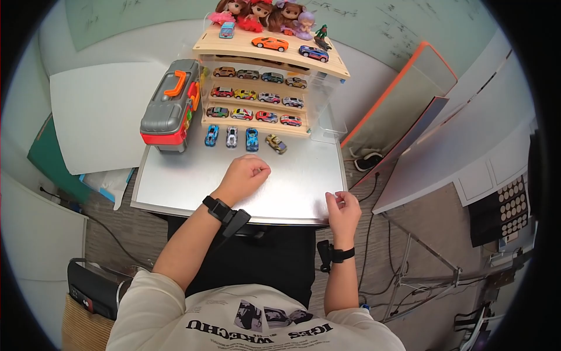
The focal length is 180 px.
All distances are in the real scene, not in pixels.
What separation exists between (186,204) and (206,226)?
95 millimetres

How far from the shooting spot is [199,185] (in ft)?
1.376

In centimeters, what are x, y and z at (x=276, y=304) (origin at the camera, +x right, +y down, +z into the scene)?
(1.6, 27.5, 31.3)

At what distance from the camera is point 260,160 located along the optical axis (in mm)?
404

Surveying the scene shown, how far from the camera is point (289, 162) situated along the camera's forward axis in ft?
1.614

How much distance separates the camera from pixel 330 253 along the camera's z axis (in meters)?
0.409

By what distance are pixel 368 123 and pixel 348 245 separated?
90.7cm

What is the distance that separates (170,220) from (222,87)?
46.0cm

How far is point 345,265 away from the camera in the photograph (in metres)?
0.371

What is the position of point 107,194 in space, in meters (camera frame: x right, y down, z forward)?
(-1.194, 0.141, 0.920)

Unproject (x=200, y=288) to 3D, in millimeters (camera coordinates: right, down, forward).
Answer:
(-185, 301, 386)

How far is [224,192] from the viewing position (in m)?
0.369

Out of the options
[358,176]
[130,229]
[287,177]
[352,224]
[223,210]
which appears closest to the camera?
[223,210]

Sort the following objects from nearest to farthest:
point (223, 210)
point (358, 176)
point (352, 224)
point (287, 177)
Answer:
1. point (223, 210)
2. point (352, 224)
3. point (287, 177)
4. point (358, 176)

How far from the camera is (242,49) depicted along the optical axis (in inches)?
10.95

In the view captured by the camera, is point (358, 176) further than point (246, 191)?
Yes

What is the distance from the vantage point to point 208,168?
17.33 inches

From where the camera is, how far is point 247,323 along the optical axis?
0.234 metres

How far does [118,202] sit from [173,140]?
1066mm

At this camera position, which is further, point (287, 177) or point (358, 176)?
point (358, 176)

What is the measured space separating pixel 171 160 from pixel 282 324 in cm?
46.2

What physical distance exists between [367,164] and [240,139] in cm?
130.7
